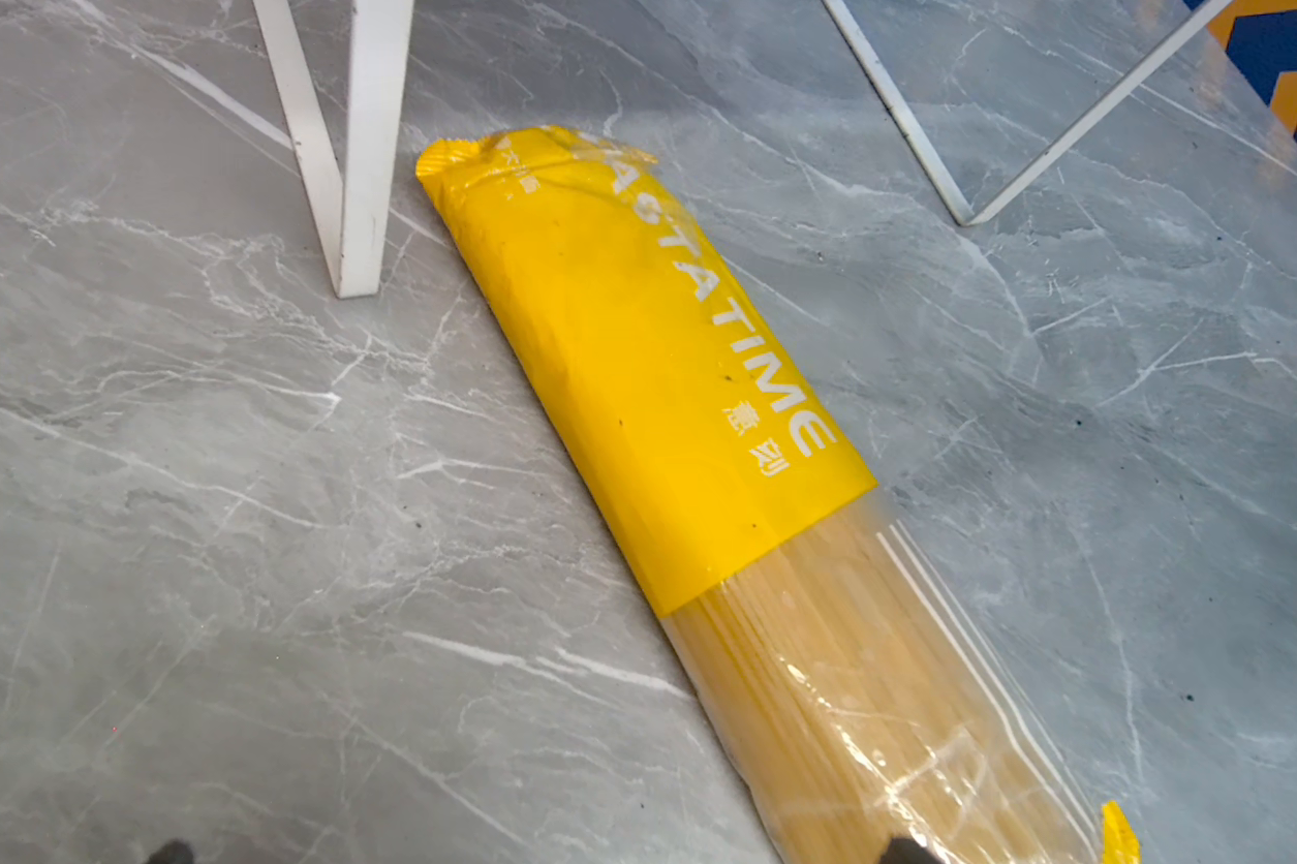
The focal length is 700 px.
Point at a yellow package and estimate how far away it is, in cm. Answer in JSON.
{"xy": [858, 693], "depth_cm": 17.7}
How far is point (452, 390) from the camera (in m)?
0.211
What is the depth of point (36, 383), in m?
0.177
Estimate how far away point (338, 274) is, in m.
0.203
